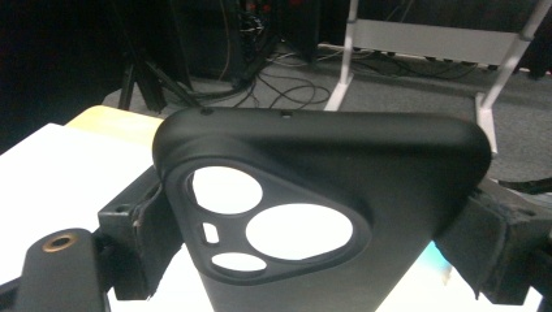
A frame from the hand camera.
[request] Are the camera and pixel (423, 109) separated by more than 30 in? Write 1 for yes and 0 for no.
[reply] 1
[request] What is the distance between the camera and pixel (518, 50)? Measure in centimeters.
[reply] Maybe 123.8 cm.
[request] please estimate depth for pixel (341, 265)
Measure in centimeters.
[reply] Roughly 8.7 cm.
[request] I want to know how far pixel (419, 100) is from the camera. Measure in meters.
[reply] I'd estimate 1.613 m.
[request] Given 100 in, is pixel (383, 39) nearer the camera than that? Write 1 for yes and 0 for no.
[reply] 1
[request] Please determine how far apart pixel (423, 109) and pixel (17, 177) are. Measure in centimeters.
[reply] Somewhere around 168.2 cm.
